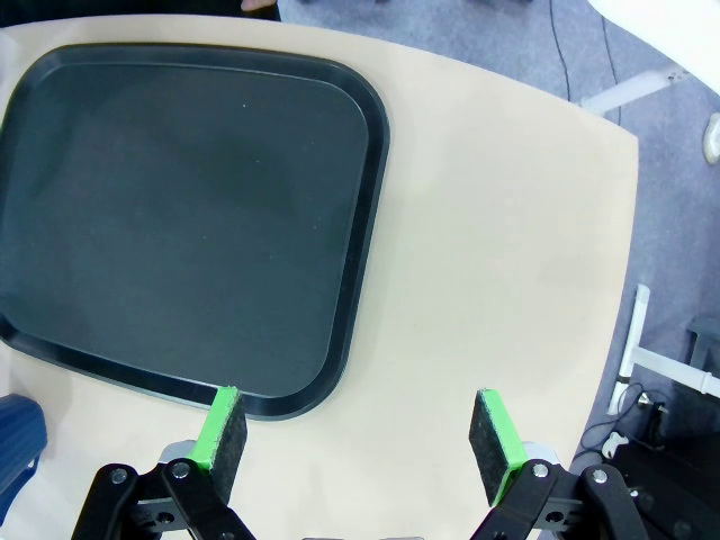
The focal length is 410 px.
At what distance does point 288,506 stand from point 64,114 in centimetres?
39.4

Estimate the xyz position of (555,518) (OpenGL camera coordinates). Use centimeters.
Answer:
(4.8, -5.9, -8.1)

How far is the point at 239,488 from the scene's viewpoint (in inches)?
12.13

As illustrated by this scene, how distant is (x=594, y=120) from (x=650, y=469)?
1362 mm

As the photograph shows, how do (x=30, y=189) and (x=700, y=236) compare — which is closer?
(x=30, y=189)

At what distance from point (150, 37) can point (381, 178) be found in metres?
0.235

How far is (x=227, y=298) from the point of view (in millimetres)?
288

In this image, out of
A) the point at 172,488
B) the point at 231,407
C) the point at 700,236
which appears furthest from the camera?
the point at 700,236

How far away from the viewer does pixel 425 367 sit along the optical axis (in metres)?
0.313

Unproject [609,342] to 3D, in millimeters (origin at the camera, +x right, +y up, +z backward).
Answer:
(234, -59, -330)

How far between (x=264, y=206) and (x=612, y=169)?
1.010 ft

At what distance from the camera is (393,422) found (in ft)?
1.034

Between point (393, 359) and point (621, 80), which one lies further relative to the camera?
point (621, 80)

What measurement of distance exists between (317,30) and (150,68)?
0.141 m

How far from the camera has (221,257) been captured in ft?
0.935

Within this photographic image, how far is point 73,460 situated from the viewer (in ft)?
0.946

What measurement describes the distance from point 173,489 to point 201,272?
22.1 cm

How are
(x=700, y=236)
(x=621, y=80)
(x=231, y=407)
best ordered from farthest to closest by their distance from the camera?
(x=700, y=236) → (x=621, y=80) → (x=231, y=407)

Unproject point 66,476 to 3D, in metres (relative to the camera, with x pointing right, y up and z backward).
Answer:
(-0.289, -0.193, -0.289)

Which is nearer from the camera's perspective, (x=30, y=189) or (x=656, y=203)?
(x=30, y=189)

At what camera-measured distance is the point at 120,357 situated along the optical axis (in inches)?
11.11

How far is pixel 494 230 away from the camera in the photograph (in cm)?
30.9

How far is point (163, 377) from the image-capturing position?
0.942 feet
